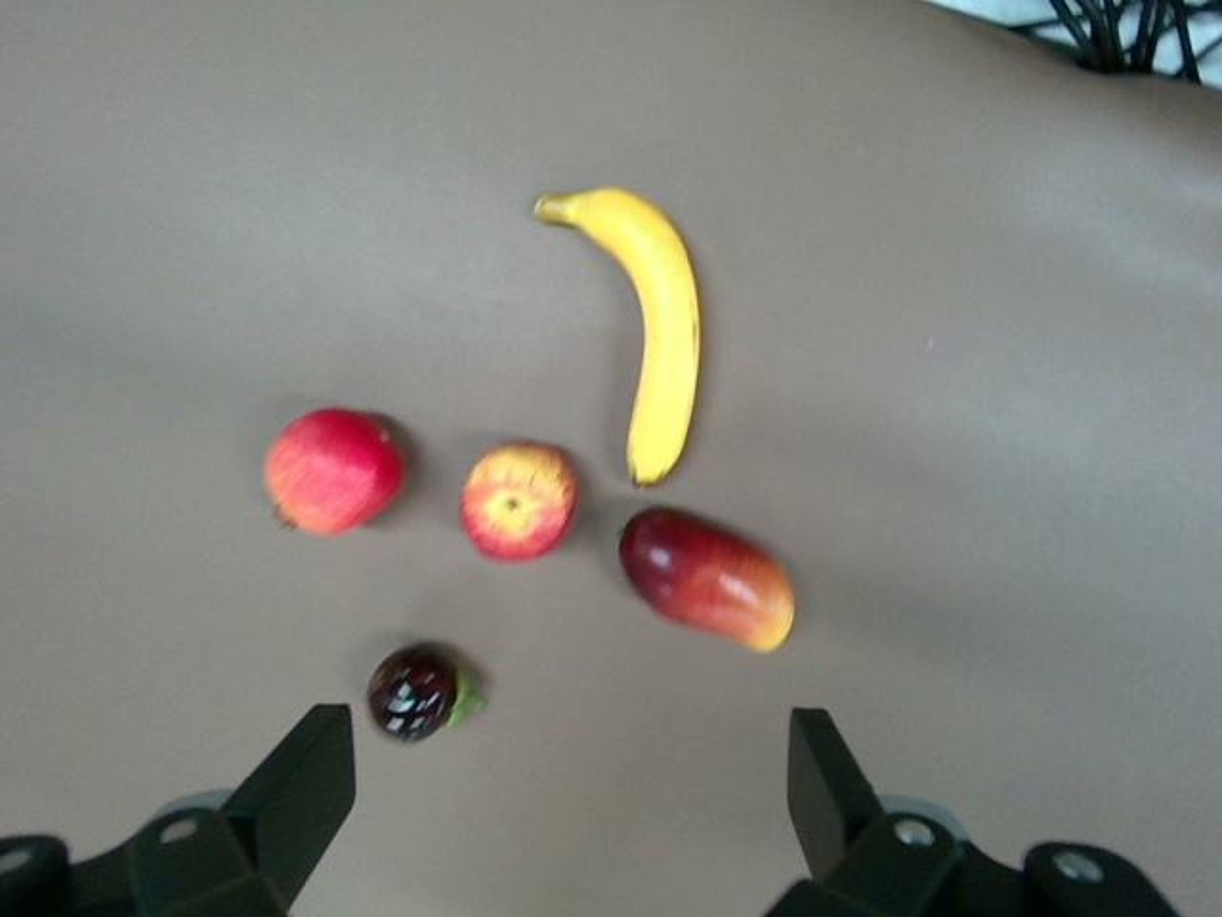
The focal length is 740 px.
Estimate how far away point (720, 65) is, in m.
0.45
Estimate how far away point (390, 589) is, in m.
0.51
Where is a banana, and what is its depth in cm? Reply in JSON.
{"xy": [617, 218], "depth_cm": 43.8}
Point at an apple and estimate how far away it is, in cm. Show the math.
Position in the image: (520, 491)
Edges: (519, 442), (519, 558)
Apparent span = 558 - 442 = 116 px
Physical span ≈ 7.0 cm
Depth = focal length × physical span / apparent span = 740 × 7.0 / 116 = 44.7 cm
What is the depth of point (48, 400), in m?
0.50
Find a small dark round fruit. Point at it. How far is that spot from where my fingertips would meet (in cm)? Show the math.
Where the fingertips would meet: at (570, 746), depth ≈ 16.4 cm
Small dark round fruit: at (413, 686), depth ≈ 47.7 cm
Ahead = object depth - fingertip depth = 47.7 - 16.4 = 31.3 cm
Right of the fingertips ≈ -12.1 cm
Down from the fingertips ≈ 8.0 cm
Straight-line distance = √(ahead² + right² + down²) = √(31.3² + (-12.1)² + 8.0²) = 34.5 cm
